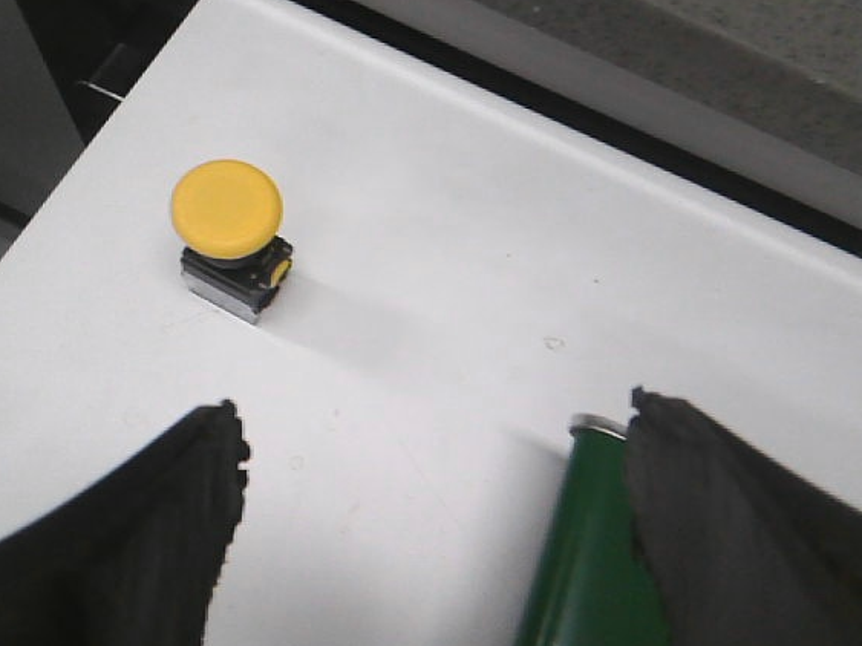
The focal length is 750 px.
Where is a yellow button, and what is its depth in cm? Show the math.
Pixel: (227, 207)
Endpoints: (172, 209), (280, 209)
Size in the image = 280 − 172 = 108 px
True size ≈ 3.7 cm
Distance from the camera = focal length × true size / size in the image = 750 × 3.7 / 108 = 25.7 cm
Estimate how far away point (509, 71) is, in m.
0.392
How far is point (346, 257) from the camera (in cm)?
34.3
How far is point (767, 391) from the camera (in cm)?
35.3
